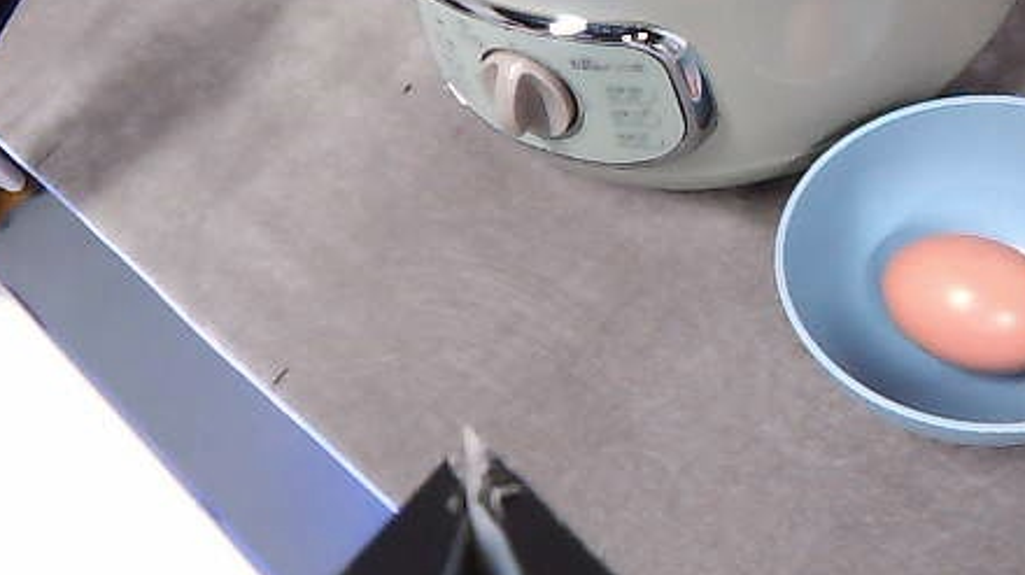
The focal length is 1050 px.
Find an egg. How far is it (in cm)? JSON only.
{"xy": [960, 294], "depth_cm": 34.6}
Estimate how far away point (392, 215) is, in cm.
48.0
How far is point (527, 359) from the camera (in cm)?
42.2
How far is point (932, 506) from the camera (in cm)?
34.8
